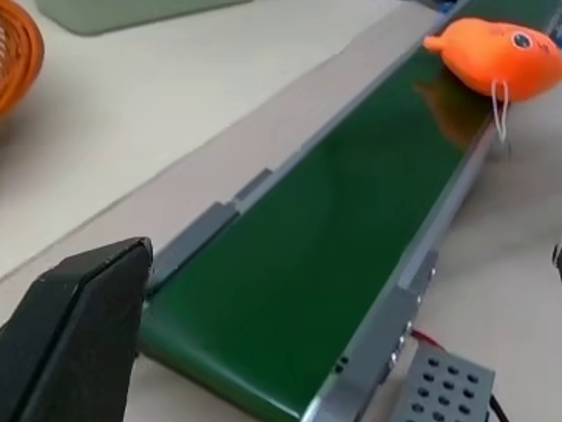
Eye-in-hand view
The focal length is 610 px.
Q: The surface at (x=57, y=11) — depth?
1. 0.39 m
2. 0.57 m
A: 2.
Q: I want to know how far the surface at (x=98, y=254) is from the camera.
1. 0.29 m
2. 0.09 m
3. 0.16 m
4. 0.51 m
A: 2.
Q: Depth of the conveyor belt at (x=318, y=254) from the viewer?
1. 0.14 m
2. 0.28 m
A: 2.
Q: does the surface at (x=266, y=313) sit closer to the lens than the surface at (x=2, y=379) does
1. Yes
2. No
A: 2.
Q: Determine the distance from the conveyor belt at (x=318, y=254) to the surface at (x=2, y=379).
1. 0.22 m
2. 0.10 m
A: 1.
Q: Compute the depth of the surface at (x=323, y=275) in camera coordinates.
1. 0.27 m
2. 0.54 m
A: 1.
